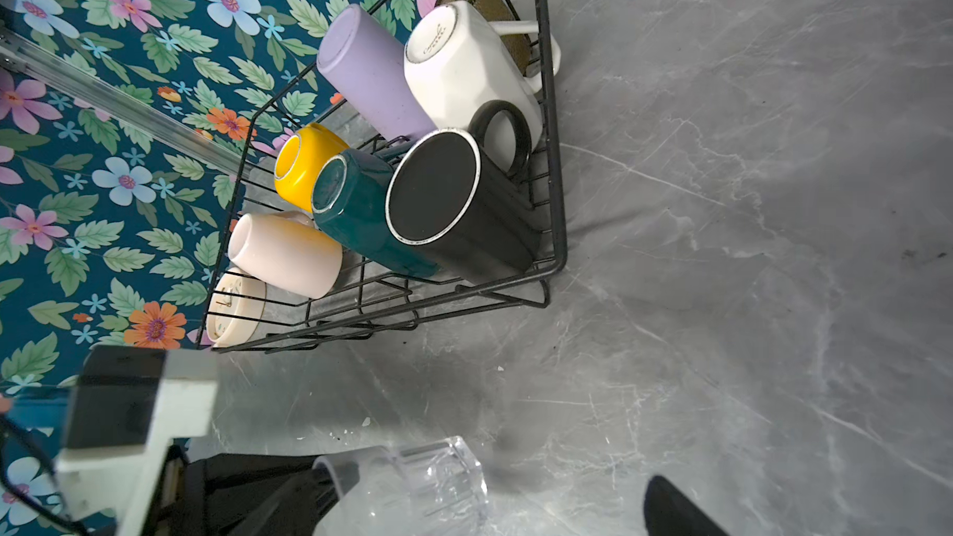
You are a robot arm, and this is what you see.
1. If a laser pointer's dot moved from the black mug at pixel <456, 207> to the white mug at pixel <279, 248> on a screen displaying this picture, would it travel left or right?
left
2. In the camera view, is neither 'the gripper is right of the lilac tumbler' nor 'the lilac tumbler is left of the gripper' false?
yes
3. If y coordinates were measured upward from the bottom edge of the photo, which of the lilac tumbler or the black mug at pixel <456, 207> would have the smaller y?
the black mug
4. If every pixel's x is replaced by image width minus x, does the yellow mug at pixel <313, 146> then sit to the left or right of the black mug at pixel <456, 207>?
right
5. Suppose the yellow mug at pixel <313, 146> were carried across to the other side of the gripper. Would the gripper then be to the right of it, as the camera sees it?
no
